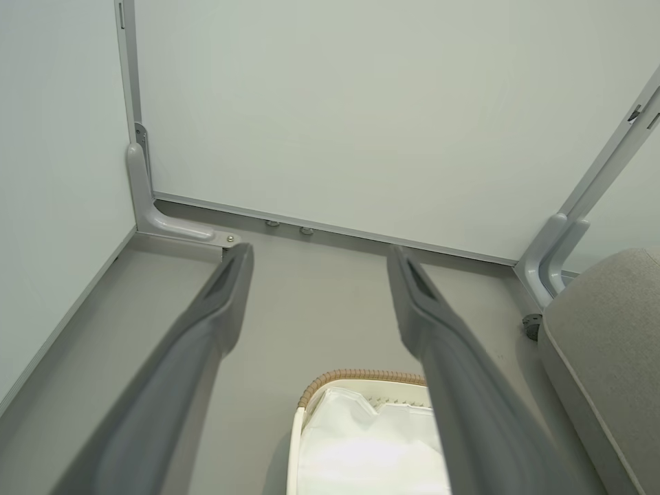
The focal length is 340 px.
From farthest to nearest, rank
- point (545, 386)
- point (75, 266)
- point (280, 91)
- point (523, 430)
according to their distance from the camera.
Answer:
point (545, 386) > point (280, 91) > point (75, 266) > point (523, 430)

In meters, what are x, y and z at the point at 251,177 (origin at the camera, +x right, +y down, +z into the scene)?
(-0.173, -0.154, 0.727)

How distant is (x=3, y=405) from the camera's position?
36.4cm

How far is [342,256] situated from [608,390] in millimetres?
552

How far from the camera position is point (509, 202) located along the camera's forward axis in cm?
78.3

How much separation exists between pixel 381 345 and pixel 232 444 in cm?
32.6

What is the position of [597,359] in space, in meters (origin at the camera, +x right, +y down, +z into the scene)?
(0.424, 0.178, 0.547)

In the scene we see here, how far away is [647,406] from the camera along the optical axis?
0.462 meters

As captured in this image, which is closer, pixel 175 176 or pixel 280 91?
pixel 280 91

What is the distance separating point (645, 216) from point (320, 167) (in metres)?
0.791

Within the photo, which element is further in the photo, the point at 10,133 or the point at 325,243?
the point at 325,243

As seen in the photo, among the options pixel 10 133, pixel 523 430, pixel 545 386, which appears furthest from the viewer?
pixel 545 386

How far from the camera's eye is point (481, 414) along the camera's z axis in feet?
0.196

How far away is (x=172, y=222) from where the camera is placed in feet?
2.161

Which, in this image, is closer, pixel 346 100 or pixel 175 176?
pixel 346 100

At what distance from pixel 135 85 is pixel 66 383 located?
52.2 centimetres

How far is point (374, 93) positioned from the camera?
2.054 ft

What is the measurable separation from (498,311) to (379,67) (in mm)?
622

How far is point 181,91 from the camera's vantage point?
0.610 meters

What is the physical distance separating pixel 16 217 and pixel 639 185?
44.42 inches

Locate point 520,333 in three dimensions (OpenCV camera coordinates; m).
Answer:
(0.439, 0.199, 0.799)

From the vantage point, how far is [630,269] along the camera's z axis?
1.785 ft

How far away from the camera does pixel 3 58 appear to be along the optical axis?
27.3cm
